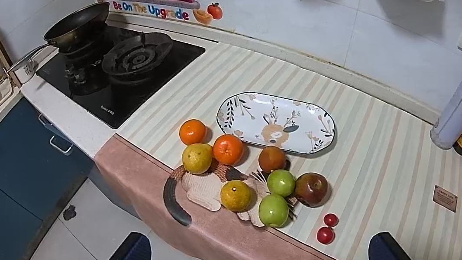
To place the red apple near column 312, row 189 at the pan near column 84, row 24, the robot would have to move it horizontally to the left in the image.
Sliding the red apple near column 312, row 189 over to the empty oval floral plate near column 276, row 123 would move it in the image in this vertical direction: up.
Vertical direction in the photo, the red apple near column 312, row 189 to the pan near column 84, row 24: up.
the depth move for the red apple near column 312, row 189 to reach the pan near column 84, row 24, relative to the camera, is farther
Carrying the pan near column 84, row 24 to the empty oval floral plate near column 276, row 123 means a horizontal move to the right in the frame.
